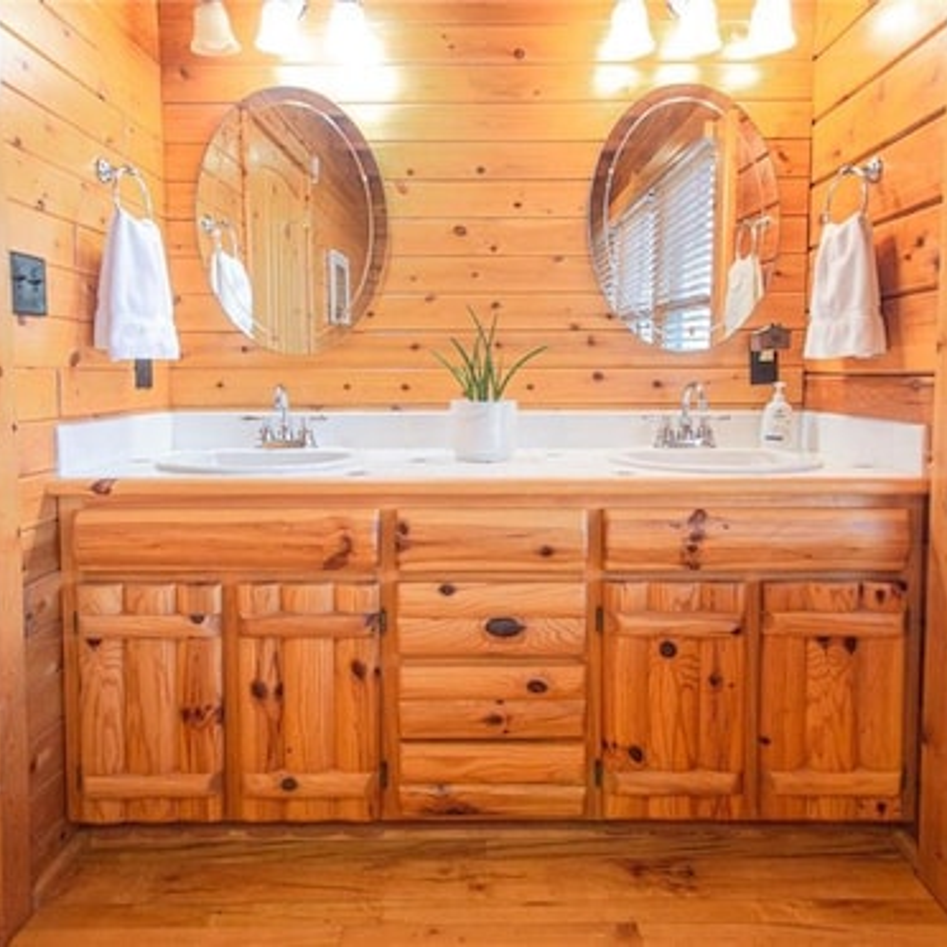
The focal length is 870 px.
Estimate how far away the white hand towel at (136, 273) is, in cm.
193.8
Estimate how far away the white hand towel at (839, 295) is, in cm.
191.9
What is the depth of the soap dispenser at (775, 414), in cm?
229.1
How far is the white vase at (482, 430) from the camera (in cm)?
203.5
